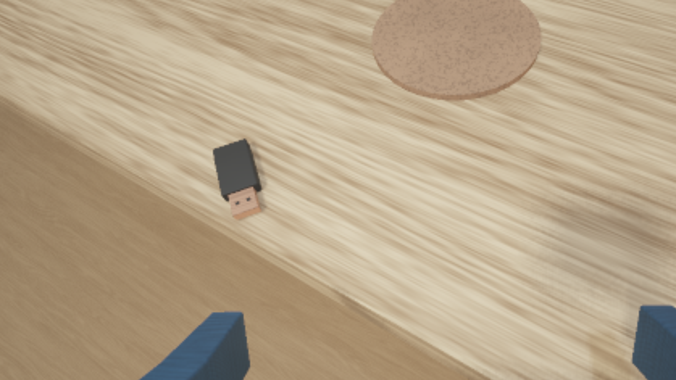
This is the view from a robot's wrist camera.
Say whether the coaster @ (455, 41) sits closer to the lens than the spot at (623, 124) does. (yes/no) no
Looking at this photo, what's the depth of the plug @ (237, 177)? about 20.4 centimetres
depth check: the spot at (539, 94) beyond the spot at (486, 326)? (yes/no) yes
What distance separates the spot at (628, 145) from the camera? about 18.2 centimetres
